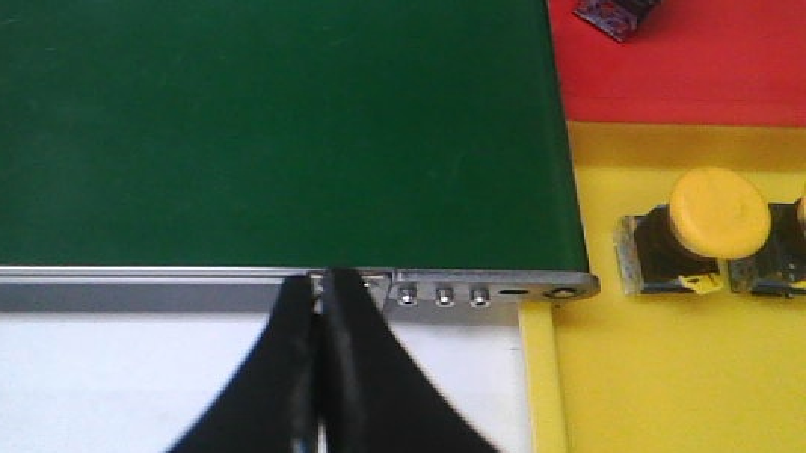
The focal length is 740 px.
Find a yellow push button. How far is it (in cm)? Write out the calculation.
Location: (720, 219)
Edge pixels: (713, 257), (726, 169)
Apparent size = sqrt((726 - 713)^2 + (257 - 169)^2) = 89 px
Actual size: about 3.7 cm
Depth = focal length * actual size / apparent size = 740 * 3.7 / 89 = 30.8 cm
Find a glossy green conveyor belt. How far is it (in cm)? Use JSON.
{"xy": [46, 110], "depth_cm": 31.4}
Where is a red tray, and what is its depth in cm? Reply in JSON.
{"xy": [717, 58], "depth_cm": 41.0}
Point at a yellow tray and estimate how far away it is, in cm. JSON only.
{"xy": [670, 405], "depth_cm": 32.9}
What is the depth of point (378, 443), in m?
0.070
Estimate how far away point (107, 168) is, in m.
0.303
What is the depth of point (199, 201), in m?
0.298
